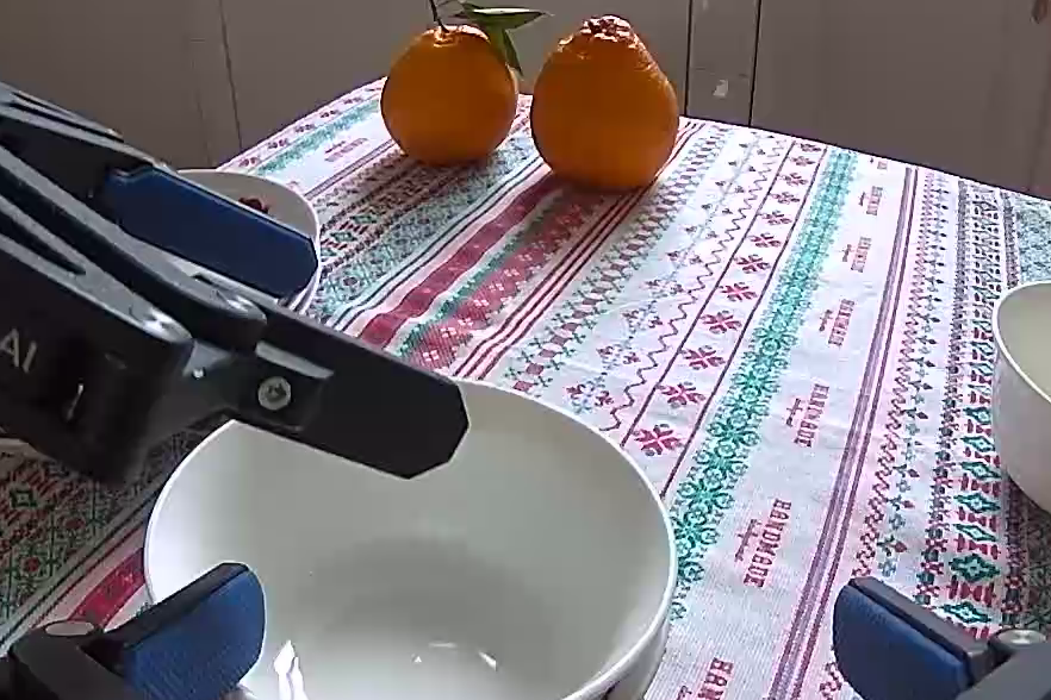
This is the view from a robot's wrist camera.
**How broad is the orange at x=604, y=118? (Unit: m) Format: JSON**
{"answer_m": 0.079}

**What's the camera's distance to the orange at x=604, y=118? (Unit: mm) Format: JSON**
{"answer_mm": 453}

